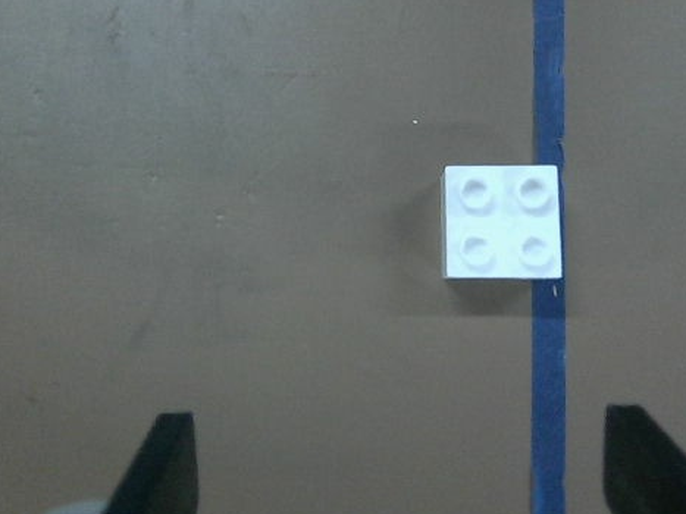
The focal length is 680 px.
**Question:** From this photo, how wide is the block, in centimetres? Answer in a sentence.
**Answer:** The estimated width of the block is 3.3 cm.

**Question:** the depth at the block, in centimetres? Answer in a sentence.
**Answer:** The camera sees the block at a depth of 19.4 cm.

